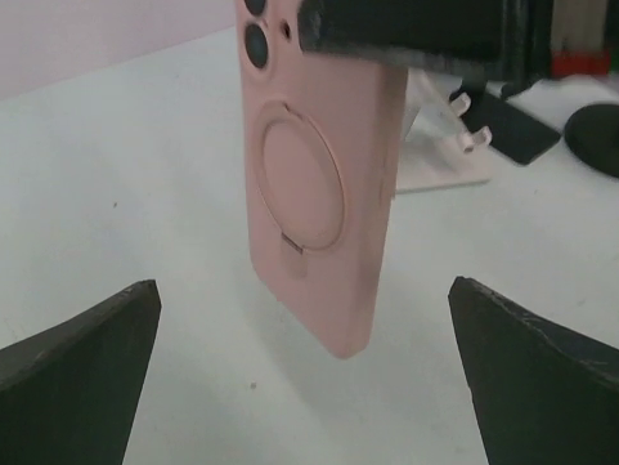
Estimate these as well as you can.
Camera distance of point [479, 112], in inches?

Roughly 21.4 in from the viewpoint.

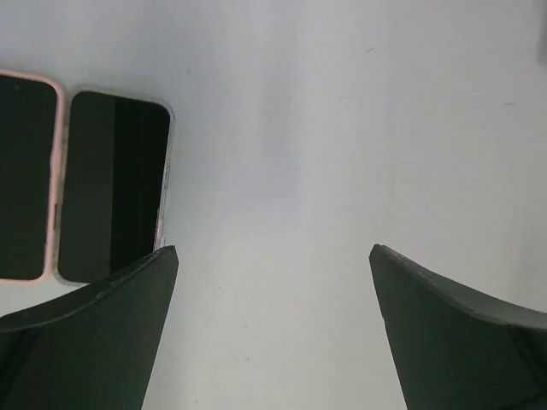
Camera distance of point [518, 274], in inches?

Roughly 13.7 in from the viewpoint.

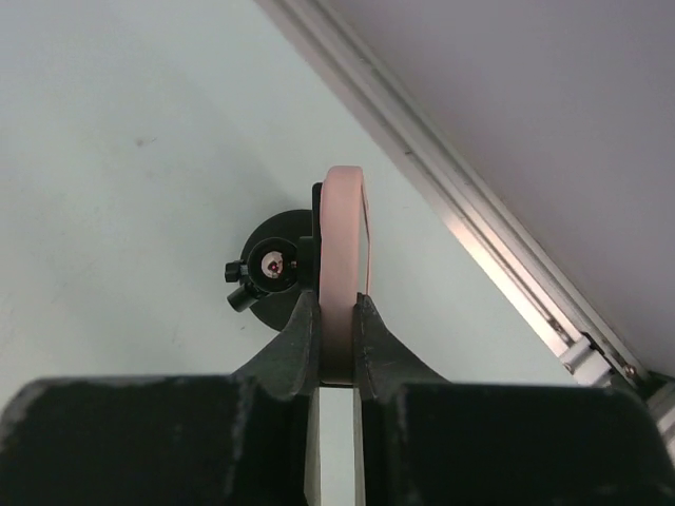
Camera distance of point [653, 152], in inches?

Roughly 9.7 in from the viewpoint.

